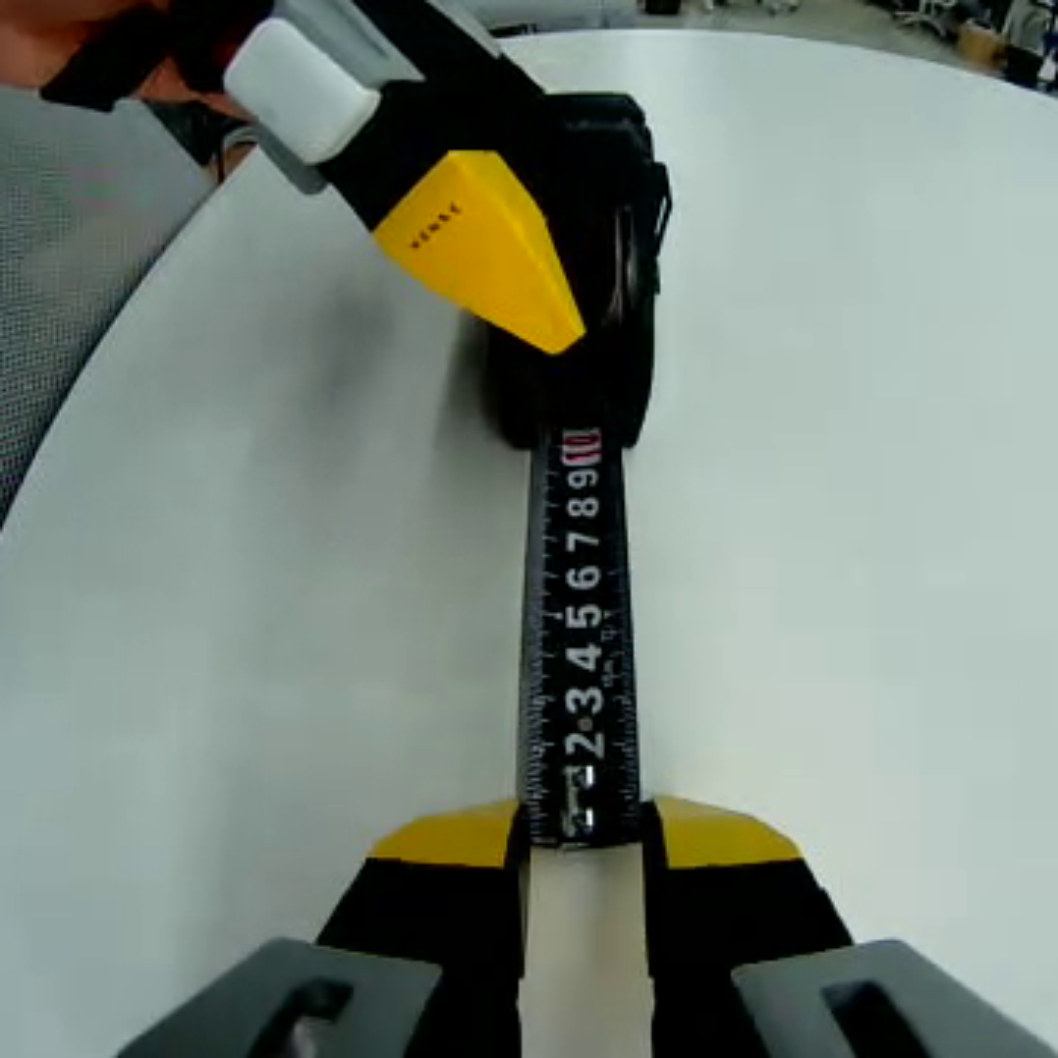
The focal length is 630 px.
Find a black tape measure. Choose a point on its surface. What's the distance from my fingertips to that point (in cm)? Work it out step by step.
Where the fingertips would meet: at (582, 793), depth ≈ 12.5 cm
Black tape measure: at (579, 626), depth ≈ 13.2 cm
Forward = object depth − fingertip depth = 13.2 − 12.5 = 0.7 cm
Right of the fingertips ≈ -0.1 cm
Down from the fingertips ≈ -3.6 cm
Distance = √(forward² + right² + down²) = √(0.7² + (-0.1)² + (-3.6)²) = 3.7 cm
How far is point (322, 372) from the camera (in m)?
0.21
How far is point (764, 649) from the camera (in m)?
0.14
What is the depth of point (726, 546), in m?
0.16
